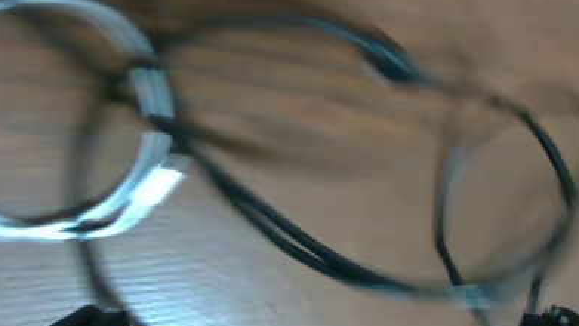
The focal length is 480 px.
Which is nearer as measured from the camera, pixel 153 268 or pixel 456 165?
pixel 153 268

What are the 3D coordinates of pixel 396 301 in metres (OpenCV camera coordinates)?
(0.055, 0.072, 0.245)

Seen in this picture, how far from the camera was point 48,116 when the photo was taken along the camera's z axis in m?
0.19

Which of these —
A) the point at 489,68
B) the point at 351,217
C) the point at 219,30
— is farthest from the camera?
the point at 489,68

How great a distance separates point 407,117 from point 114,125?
0.451 ft

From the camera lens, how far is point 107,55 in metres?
0.20

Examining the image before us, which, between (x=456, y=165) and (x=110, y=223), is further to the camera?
(x=456, y=165)

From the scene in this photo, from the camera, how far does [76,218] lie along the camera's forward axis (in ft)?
0.65

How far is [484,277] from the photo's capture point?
263 mm

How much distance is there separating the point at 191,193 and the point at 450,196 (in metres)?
0.14

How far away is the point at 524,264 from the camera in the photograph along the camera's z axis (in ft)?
0.89

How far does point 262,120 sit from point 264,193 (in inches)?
1.29

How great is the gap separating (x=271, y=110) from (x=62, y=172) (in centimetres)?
8.9

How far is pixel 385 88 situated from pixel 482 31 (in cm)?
6.8

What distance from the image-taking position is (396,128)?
0.789ft

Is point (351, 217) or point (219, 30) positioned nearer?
point (219, 30)

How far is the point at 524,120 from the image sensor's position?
267mm

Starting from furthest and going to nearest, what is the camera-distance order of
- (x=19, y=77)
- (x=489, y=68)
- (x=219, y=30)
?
(x=489, y=68) → (x=219, y=30) → (x=19, y=77)

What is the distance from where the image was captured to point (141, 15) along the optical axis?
20.1 centimetres

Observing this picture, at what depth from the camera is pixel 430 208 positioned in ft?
0.82

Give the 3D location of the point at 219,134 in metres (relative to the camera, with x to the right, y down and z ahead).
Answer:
(-0.030, -0.013, 0.213)

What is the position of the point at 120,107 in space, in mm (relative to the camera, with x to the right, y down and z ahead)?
(-68, -22, 200)

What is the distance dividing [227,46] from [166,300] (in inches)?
4.41
